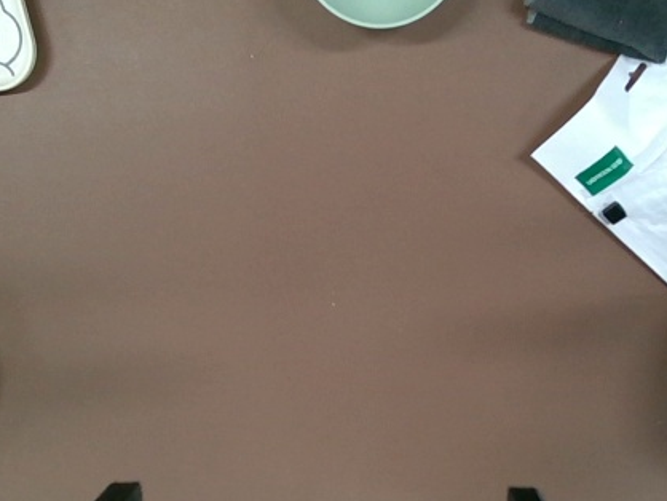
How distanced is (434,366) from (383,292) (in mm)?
83

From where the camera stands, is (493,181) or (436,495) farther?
(436,495)

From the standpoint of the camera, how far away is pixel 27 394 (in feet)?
1.890

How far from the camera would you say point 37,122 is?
51.9 centimetres

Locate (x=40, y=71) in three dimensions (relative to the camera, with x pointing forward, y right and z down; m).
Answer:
(0.509, -0.232, -0.142)

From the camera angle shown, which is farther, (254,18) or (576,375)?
(576,375)

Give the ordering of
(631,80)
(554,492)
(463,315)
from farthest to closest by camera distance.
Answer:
(554,492) → (463,315) → (631,80)

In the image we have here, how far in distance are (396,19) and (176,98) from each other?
186mm

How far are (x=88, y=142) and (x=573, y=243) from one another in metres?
0.413

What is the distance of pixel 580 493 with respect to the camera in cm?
57.1

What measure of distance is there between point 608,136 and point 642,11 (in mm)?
94

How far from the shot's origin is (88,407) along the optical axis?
0.576 meters

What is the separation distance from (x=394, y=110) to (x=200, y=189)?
0.567ft

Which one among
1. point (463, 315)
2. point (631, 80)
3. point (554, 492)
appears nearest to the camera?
point (631, 80)

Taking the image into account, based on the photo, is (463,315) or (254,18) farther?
(463,315)

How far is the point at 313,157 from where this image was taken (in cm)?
51.3

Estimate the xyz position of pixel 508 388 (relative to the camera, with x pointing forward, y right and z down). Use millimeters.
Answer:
(550, 160, 126)

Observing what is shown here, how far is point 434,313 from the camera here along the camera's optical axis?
538 mm

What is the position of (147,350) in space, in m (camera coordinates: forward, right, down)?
(0.559, -0.166, 0.090)

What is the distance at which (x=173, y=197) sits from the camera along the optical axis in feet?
1.727

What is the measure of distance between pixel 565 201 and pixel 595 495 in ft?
0.952

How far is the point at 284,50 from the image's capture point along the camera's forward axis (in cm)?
49.5

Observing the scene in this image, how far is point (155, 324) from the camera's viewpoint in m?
0.553
